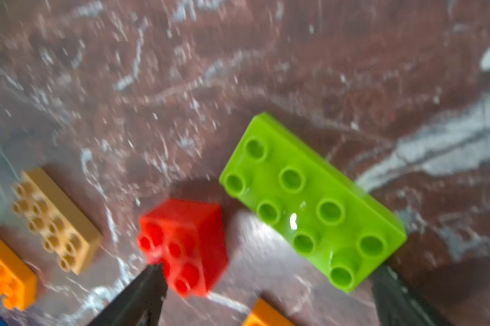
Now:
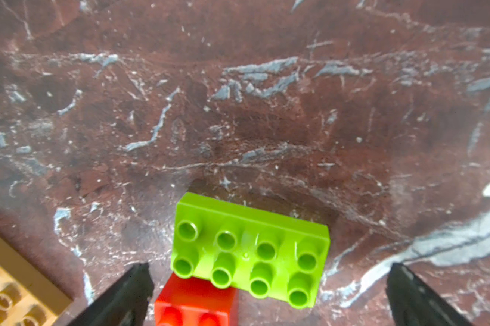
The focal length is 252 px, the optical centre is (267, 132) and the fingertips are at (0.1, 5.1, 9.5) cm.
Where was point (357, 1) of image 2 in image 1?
out of view
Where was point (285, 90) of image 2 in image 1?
out of view
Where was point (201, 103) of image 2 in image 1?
[164, 29]
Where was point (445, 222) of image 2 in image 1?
[434, 114]
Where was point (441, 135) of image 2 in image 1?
[408, 0]
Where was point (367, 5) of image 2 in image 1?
out of view
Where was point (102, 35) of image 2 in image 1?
out of view
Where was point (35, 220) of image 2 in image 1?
[71, 164]
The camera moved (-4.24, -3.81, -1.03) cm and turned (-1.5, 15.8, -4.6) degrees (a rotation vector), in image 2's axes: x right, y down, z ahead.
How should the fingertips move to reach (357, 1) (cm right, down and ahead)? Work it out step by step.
Same point in image 1: out of view, so can't triangulate
Depth by eye: about 8.9 cm
Right of the camera: about 3.2 cm
Down from the camera: about -4.3 cm
From the fingertips = (right, down, depth) - fingertips = (3.2, -4.3, 8.9) - (0.1, 5.1, 9.5) = (3.1, -9.4, -0.6) cm
Between the fingers? no
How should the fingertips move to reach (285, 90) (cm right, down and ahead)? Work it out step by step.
Same point in image 1: out of view, so can't triangulate
Depth by eye: about 9.8 cm
Right of the camera = (x - centre x) * depth / focal length = (285 - 267) * 9.8 / 252 = 0.7 cm
Down from the camera = (y - centre y) * depth / focal length = (90 - 132) * 9.8 / 252 = -1.6 cm
From the fingertips = (right, down, depth) - fingertips = (0.7, -1.6, 9.8) - (0.1, 5.1, 9.5) = (0.6, -6.7, 0.3) cm
Between the fingers? no
